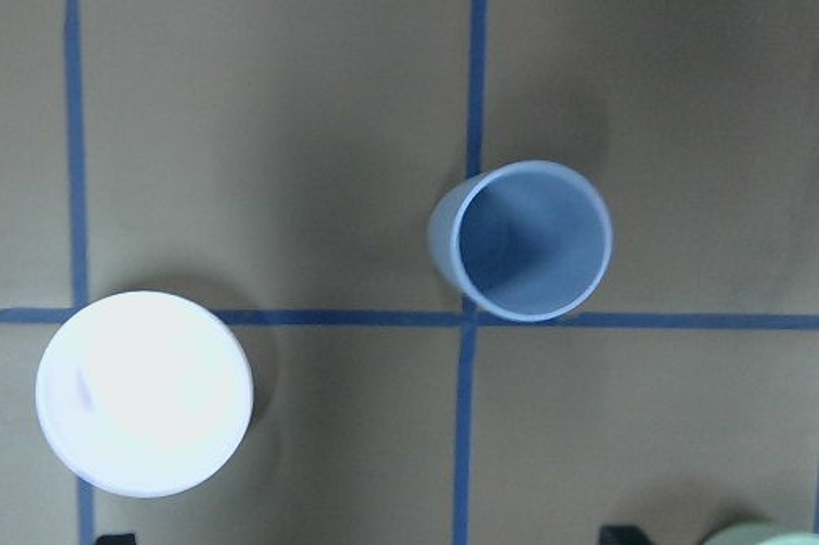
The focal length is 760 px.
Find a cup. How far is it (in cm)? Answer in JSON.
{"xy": [521, 236], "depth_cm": 44.3}
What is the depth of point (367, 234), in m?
0.45
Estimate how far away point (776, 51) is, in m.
0.44
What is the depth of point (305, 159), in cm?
43.9
